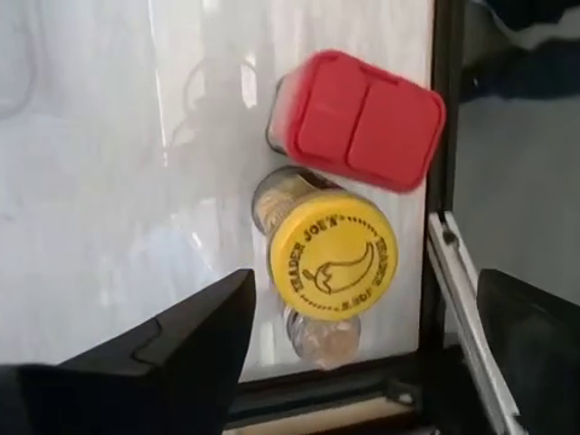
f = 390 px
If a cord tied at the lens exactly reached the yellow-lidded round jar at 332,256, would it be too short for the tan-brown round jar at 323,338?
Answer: yes
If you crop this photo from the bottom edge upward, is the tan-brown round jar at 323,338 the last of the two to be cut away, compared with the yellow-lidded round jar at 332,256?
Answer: no
